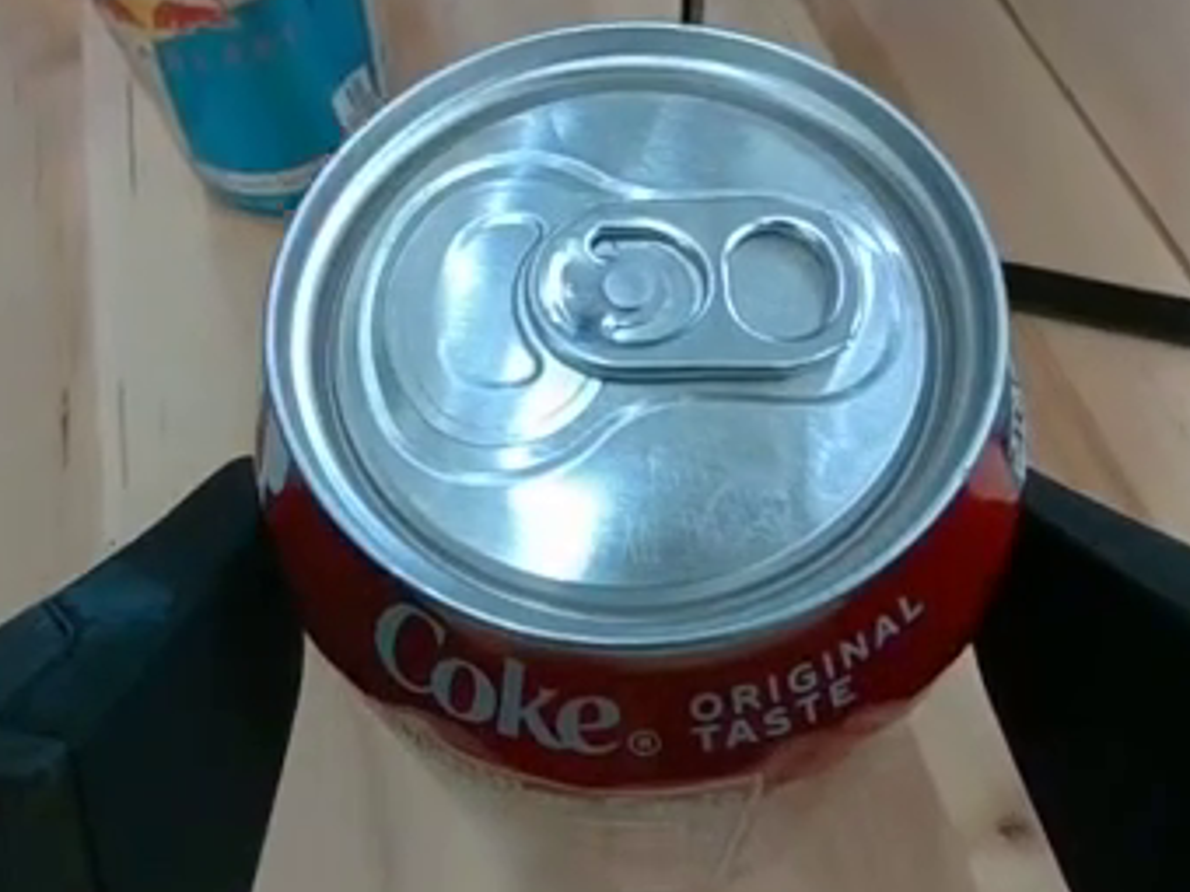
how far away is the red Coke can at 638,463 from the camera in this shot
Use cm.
7.9 centimetres
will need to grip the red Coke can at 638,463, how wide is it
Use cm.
6.0 centimetres
